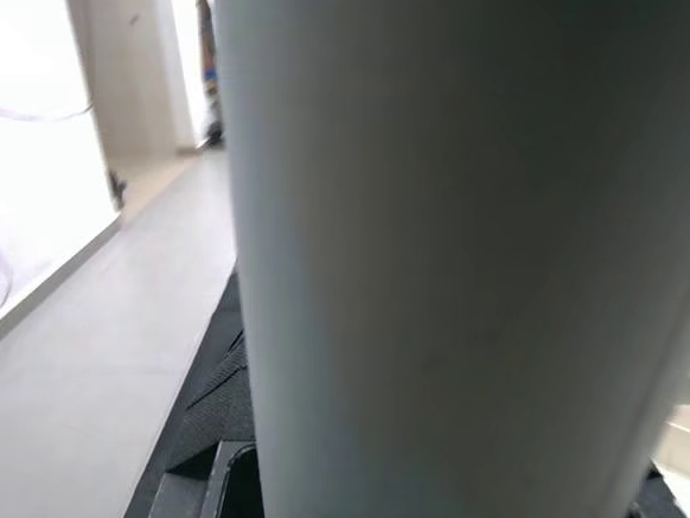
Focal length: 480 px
Input: If you stretched a string from the spot at (166, 506) straight to the spot at (506, 300), how long would it be? Report lengths in inches. Roughly is fine. Use a full sentence.
Output: The spot at (166, 506) and the spot at (506, 300) are 2 in apart.
Input: For my depth test, please say which of the spot at (334, 481) and the spot at (535, 61) is the farther object. Use a full sentence.
Output: From the camera's viewpoint, the farther of the spot at (334, 481) and the spot at (535, 61) is the spot at (334, 481).
Input: Taking depth into account, what's the distance between the spot at (535, 61) and the spot at (334, 481)? Report lengths in inches. Roughly is fine. Use a full sentence.
Output: distance from the spot at (535, 61) to the spot at (334, 481) is roughly 2 in
Input: The spot at (583, 321) is how far from the camera? Report lengths in inches. Roughly is fine. Use a full sentence.
Output: The camera sees the spot at (583, 321) at a depth of 2 in.
Input: Along the viewing direction, how far away is the spot at (506, 300)? Report lengths in inches. Roughly is fine. Use a full sentence.
Output: The camera sees the spot at (506, 300) at a depth of 2 in.
